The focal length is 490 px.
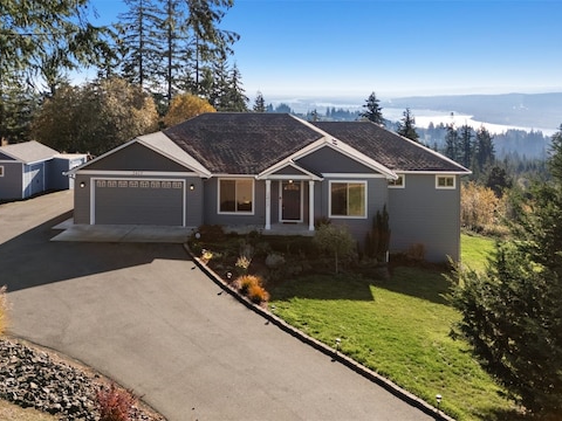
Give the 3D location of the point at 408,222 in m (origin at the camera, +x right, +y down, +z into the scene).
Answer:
(6.17, 0.60, 23.71)

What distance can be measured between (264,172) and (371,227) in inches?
221

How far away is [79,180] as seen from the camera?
23.2 metres

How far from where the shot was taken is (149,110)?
44275 mm

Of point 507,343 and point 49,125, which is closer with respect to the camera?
point 507,343

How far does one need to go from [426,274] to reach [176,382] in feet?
47.8

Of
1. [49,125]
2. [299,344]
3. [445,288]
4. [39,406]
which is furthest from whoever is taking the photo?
[49,125]

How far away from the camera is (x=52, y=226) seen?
23.5 m

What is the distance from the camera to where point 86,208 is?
2346cm

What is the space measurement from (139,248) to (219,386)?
37.6 feet

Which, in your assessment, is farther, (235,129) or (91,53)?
(235,129)

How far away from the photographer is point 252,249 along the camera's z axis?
64.0 feet

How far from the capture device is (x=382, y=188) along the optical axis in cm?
2258

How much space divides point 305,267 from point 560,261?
11.0 metres

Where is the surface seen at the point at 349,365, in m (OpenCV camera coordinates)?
(1.55, 3.52, 11.07)

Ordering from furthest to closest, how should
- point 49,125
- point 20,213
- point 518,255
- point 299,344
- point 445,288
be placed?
point 49,125
point 20,213
point 445,288
point 299,344
point 518,255

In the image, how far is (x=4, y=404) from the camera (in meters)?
7.97

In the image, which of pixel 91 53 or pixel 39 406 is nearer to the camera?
pixel 39 406

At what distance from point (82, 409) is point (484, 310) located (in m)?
7.61

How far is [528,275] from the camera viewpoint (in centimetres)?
916

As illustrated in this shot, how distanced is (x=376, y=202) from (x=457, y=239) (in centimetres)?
449

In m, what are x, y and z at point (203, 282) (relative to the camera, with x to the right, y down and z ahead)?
(-2.61, 2.41, 16.39)

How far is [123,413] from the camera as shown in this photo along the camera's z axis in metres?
7.85
